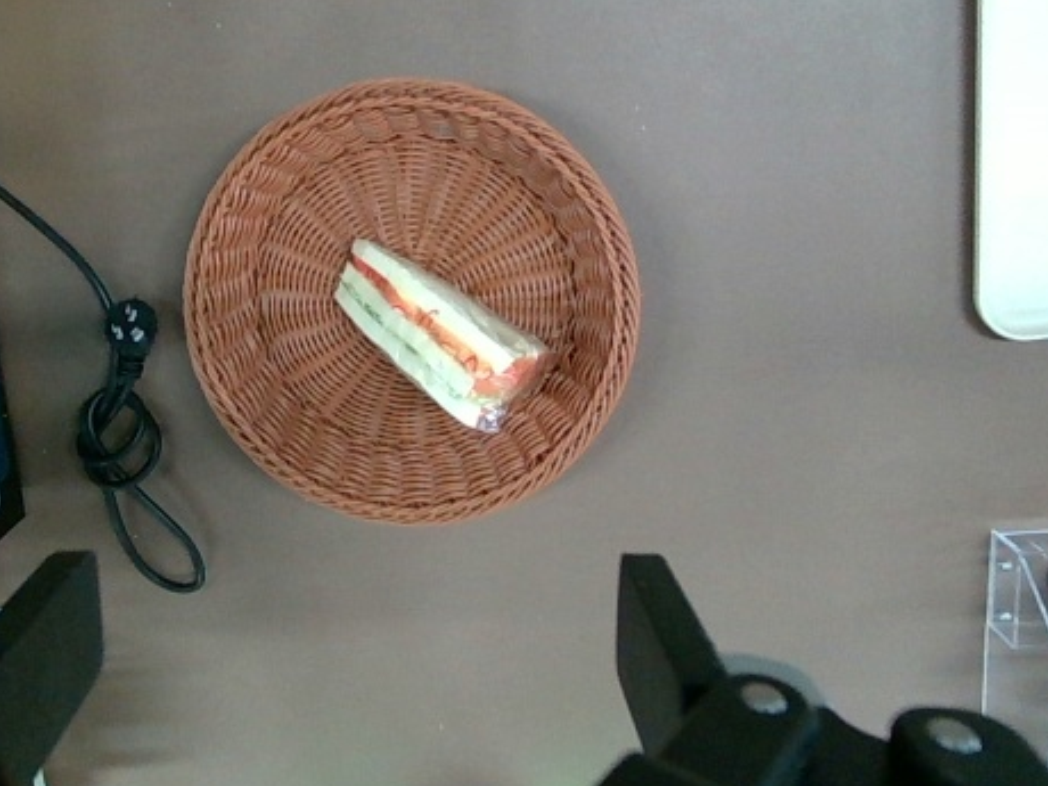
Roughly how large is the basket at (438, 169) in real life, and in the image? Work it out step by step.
Actual size ≈ 29.0 cm
Edge pixels: (185, 301), (639, 301)
Size in pixels = 639 - 185 = 454 px
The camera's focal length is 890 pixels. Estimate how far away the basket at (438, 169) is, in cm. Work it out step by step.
Depth = focal length · actual size / size in pixels = 890 · 29.0 / 454 = 56.9 cm
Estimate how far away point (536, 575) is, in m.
0.658
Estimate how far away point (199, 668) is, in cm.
68.6
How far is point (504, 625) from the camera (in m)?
0.668
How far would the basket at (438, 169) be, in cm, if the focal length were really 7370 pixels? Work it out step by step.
Depth = focal length · actual size / size in pixels = 7370 · 29.0 / 454 = 470.8 cm
